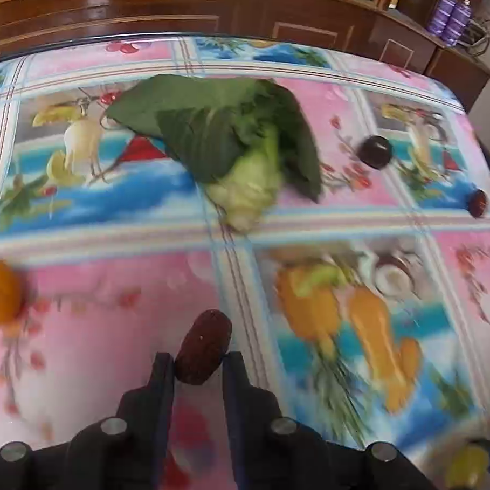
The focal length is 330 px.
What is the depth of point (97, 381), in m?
0.13
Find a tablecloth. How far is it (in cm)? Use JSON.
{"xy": [105, 326], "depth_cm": 14.6}
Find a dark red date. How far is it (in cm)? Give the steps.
Location: (203, 346)
Endpoints: (186, 383), (222, 312)
Span in the image = √((222 − 186)² + (383 − 312)²) = 80 px
True span ≈ 2.9 cm
Distance = focal length × true span ÷ span in the image = 330 × 2.9 ÷ 80 = 12.0 cm
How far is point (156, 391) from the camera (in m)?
0.09
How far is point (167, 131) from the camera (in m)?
0.18
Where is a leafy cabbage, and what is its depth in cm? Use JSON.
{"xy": [245, 149], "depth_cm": 15.1}
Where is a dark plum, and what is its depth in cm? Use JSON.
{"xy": [374, 151], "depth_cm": 20.5}
